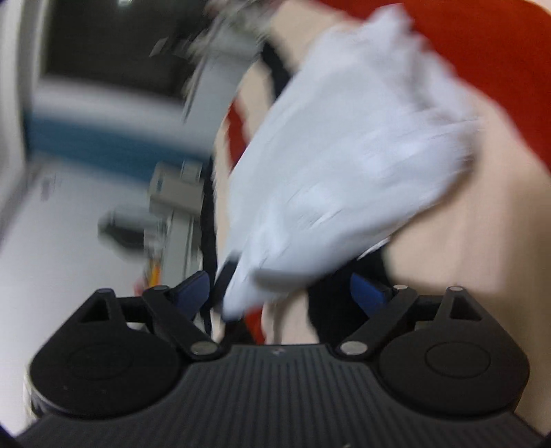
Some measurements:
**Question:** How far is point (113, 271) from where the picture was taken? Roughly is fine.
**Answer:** ~58 inches

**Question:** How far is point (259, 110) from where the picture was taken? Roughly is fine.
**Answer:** ~19 inches

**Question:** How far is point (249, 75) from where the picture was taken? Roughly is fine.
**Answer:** ~23 inches

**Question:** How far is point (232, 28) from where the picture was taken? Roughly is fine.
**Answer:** ~46 inches

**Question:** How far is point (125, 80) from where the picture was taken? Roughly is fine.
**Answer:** ~60 inches

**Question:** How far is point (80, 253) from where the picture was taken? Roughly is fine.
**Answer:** ~56 inches

